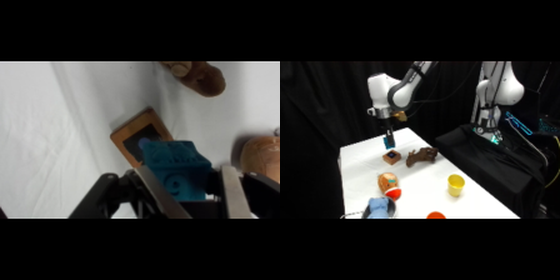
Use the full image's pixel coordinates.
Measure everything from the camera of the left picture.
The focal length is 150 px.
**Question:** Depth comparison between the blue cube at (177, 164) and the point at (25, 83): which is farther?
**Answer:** The point at (25, 83) is farther.

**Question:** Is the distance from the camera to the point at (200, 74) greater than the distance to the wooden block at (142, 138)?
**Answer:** No

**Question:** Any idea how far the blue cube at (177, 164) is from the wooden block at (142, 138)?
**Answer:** I get 14.5 cm.

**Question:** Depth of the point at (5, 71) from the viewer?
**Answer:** It's about 26.6 cm away.

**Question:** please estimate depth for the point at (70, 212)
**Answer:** Its depth is about 35.7 cm.

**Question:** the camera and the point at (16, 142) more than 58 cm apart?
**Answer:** No

